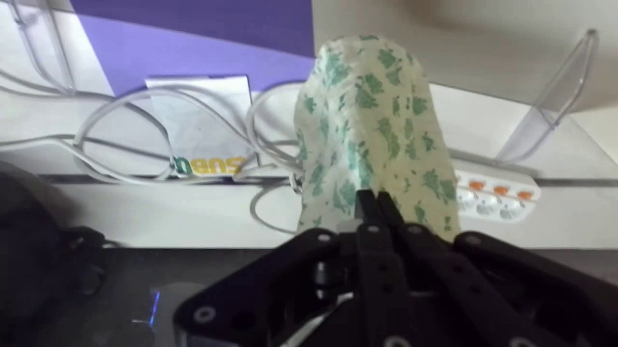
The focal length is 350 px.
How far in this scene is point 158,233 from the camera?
2.062ft

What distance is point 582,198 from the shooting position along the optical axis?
0.594 meters

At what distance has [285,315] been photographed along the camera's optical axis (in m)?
0.105

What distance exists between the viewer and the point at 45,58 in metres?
0.399

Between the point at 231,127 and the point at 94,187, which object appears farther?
the point at 94,187

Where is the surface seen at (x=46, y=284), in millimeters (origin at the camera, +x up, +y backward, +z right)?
(-182, -589, -439)

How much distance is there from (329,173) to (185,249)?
54.7cm

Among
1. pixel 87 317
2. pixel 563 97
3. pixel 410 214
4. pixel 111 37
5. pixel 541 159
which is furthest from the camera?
pixel 87 317

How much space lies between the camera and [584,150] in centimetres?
52.5

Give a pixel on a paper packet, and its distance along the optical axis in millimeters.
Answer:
[202,125], 473 millimeters

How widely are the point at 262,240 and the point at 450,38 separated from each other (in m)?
0.440

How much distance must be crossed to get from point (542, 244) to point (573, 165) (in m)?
0.197

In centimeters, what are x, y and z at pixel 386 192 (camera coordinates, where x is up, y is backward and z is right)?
(-0.8, -16.5, 3.6)

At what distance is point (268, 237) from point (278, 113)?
262 mm

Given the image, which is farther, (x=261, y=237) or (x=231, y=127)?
(x=261, y=237)

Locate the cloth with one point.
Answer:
(386, 130)

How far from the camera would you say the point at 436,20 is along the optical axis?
40.0 cm

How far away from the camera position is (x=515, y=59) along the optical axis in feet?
1.417

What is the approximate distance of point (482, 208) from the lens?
554mm
